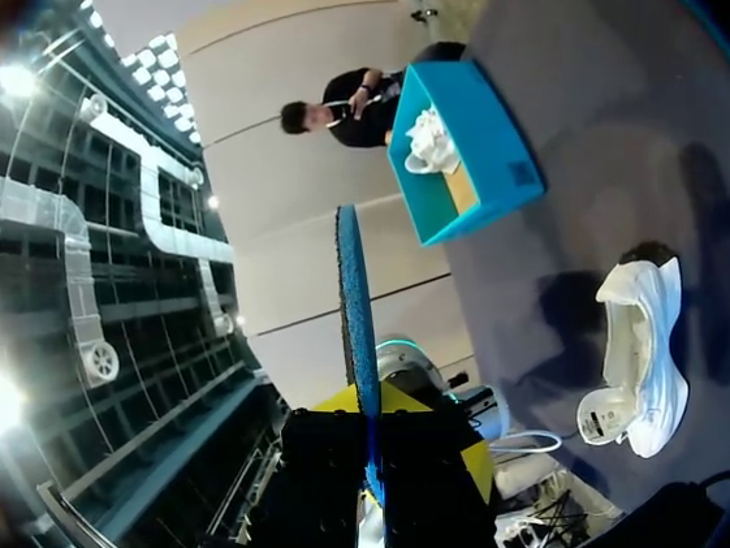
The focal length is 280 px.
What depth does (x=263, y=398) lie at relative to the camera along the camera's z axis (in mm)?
5830

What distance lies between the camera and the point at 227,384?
5.184 m

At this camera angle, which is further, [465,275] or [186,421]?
[186,421]

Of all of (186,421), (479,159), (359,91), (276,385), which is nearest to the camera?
(479,159)

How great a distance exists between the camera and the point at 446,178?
73.0cm

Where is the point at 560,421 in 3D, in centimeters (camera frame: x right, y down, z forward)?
(44.9, 33.6, 44.5)

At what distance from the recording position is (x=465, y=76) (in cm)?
38.5

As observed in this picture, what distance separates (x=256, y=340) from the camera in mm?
1661

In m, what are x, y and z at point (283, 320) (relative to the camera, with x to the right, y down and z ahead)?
(-0.522, 0.295, 1.675)

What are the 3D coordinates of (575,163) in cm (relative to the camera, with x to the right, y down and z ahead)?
(30.1, -16.3, 28.4)

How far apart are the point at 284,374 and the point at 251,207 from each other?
119.4cm

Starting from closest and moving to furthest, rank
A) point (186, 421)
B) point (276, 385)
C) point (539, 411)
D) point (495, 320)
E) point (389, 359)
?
point (389, 359) → point (539, 411) → point (495, 320) → point (276, 385) → point (186, 421)

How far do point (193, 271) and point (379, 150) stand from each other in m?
4.962

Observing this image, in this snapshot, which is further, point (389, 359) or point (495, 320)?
point (495, 320)

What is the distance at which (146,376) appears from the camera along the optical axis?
332.8 cm

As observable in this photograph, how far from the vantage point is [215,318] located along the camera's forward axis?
5237 millimetres

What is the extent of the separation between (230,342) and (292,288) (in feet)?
16.399

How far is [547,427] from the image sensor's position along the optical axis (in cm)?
50.1

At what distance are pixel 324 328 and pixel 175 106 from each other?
15.756 ft

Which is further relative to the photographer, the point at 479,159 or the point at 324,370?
the point at 324,370

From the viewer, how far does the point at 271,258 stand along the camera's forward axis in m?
1.791

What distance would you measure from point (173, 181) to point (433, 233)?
5.656 meters

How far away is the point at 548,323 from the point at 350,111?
143.1cm
